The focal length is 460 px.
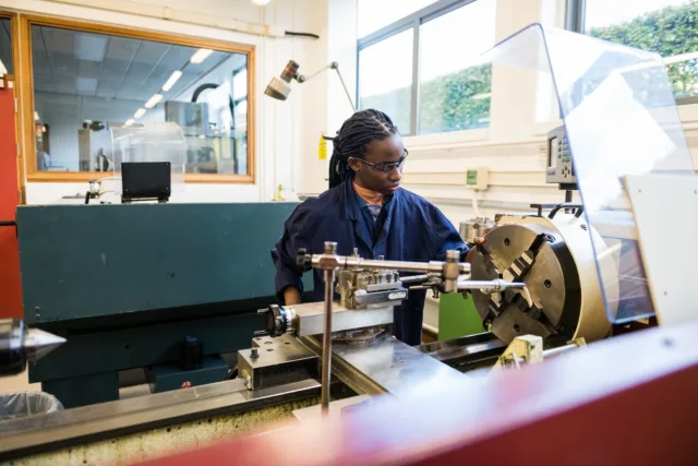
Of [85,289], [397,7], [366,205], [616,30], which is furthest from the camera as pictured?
[397,7]

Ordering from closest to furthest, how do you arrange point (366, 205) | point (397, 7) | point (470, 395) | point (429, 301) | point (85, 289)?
point (470, 395) → point (366, 205) → point (85, 289) → point (429, 301) → point (397, 7)

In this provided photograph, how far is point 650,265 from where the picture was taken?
2.26 feet

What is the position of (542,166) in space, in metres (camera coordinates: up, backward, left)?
(0.32, -2.17, -0.92)

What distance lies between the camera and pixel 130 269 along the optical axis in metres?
1.85

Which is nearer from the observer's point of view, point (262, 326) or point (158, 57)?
point (262, 326)

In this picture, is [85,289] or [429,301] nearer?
[85,289]

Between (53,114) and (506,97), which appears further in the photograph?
(53,114)

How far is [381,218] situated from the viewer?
1.43 metres

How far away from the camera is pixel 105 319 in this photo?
187 centimetres

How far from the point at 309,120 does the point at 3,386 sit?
2.81 meters

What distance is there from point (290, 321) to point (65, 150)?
3.29m

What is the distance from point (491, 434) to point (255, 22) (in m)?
4.03

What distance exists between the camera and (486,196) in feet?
8.27

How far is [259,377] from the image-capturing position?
2.65 feet

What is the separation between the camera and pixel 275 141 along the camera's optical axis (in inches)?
155

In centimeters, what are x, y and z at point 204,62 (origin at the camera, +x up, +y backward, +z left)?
(145, -387, 123)

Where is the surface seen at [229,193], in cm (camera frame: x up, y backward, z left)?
(33, -381, 100)

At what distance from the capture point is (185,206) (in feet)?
6.33

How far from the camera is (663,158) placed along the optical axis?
0.94m

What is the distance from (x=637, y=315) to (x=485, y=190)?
6.08ft

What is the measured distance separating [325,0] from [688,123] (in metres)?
2.95

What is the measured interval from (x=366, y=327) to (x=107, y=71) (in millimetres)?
3707
